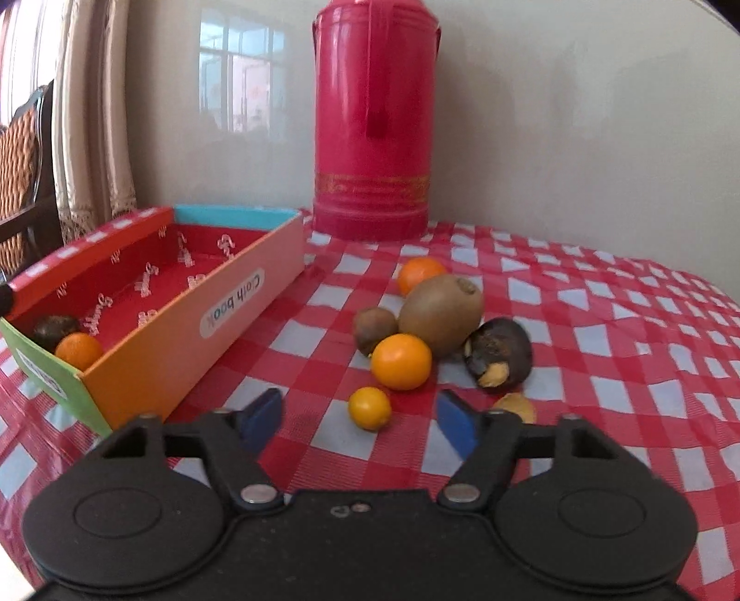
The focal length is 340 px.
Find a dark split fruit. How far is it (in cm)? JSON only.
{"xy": [499, 354], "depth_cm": 18.4}
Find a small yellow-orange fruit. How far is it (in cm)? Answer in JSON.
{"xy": [369, 408], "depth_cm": 15.8}
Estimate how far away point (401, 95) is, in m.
0.30
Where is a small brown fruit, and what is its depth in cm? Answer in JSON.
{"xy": [375, 329], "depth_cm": 20.5}
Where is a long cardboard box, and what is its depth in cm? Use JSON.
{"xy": [152, 324], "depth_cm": 14.0}
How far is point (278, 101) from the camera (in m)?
0.46
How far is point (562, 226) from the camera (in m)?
0.45
